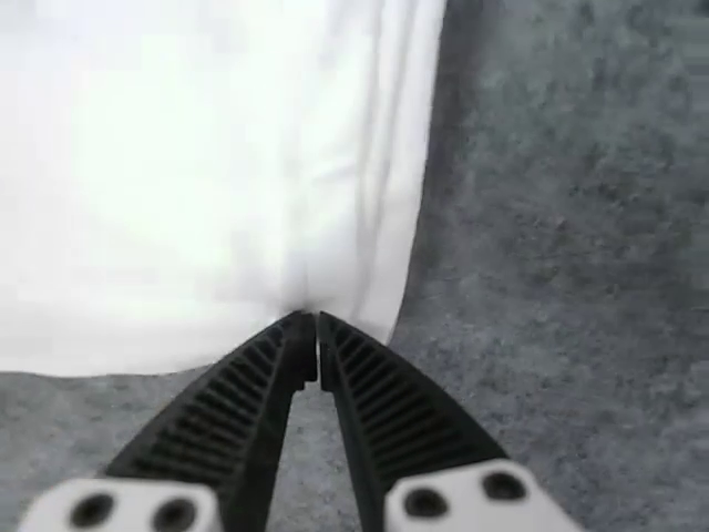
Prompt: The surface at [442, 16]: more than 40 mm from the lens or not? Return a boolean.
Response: True

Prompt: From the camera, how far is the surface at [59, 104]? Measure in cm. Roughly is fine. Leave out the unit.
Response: 11

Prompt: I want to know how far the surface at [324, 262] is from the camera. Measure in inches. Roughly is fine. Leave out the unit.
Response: 5

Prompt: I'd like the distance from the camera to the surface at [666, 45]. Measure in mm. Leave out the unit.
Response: 103

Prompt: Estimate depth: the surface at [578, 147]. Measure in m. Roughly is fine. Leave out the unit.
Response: 0.11

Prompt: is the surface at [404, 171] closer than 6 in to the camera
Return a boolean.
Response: True

